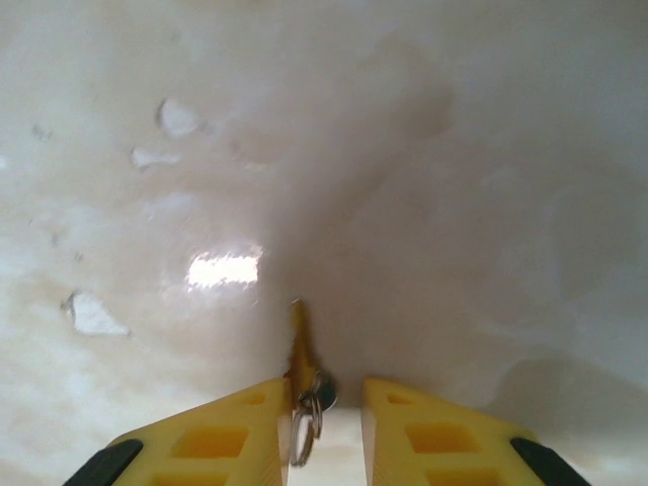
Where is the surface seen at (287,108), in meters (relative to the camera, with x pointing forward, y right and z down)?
(0.071, -0.007, -0.025)

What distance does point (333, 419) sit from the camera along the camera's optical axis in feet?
0.32

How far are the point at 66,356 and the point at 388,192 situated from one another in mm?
97

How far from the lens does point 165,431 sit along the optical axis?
6.7 centimetres

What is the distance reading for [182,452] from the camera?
64mm

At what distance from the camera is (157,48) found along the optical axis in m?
0.07

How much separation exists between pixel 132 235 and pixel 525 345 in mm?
86

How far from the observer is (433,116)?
67 mm

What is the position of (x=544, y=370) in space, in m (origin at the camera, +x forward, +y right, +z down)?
(0.081, 0.045, 0.025)

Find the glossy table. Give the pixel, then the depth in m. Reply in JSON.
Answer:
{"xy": [456, 203], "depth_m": 0.071}

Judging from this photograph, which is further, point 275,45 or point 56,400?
point 56,400

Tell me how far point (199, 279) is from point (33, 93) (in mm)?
50

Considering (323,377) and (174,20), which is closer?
(174,20)

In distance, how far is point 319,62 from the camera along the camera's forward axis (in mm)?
67

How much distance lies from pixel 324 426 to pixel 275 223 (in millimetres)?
53

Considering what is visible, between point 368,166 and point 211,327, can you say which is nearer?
point 368,166

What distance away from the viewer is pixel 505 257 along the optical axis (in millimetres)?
73

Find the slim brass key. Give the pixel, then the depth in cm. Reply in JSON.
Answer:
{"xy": [300, 349], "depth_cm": 9.0}

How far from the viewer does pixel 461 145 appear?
6.7 centimetres
